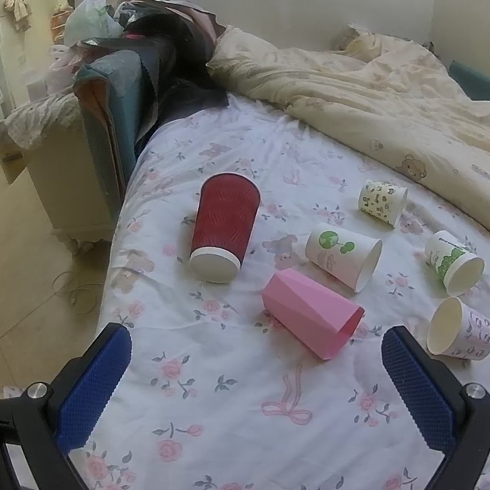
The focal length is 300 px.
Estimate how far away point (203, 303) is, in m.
0.328
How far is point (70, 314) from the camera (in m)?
0.803
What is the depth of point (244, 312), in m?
0.328
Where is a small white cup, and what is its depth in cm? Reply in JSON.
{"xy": [459, 332], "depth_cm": 24.9}
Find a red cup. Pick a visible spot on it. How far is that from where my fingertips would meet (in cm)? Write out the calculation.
Where the fingertips would meet: at (254, 319), depth: about 13.1 cm
Red cup: at (228, 208), depth: about 36.4 cm
Forward = object depth - fingertip depth = 36.4 - 13.1 = 23.3 cm
Right of the fingertips: about -3.3 cm
Down from the fingertips: about -7.7 cm
Straight-line distance = sqrt(forward^2 + right^2 + down^2) = sqrt(23.3^2 + (-3.3)^2 + (-7.7)^2) = 24.8 cm
